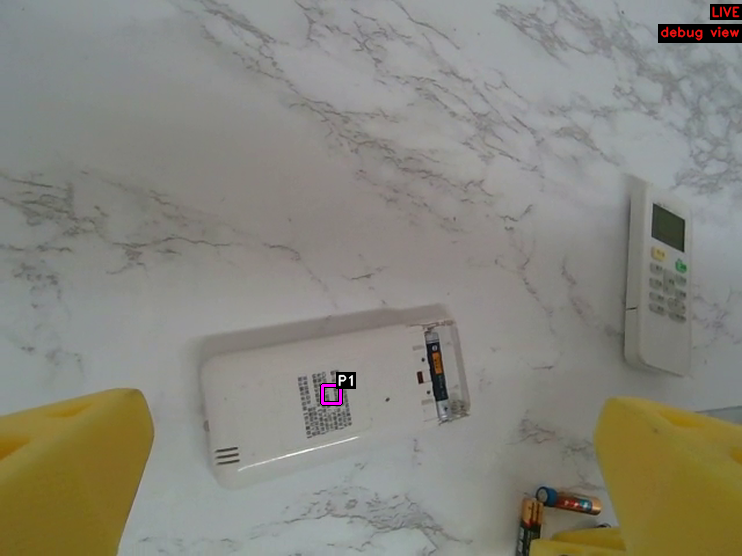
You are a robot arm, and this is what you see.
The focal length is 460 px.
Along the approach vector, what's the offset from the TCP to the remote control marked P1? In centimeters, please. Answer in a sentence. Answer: The remaining forward travel before the fingers are even with the remote control marked P1 is 7.6 centimeters.
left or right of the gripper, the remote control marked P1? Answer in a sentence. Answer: In the photo, the remote control marked P1 is found to the left of the gripper.
